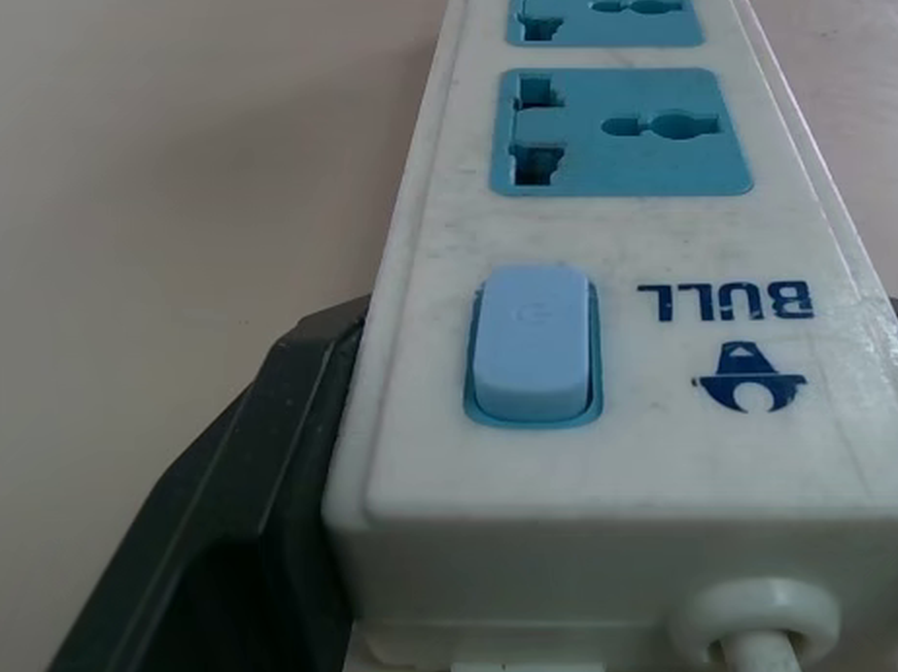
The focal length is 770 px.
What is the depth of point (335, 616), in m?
0.068
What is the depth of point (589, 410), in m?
0.069
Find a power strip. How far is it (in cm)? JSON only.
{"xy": [644, 437], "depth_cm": 6.7}
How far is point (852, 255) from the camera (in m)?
0.084
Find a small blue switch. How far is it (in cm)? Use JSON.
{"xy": [531, 364], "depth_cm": 6.9}
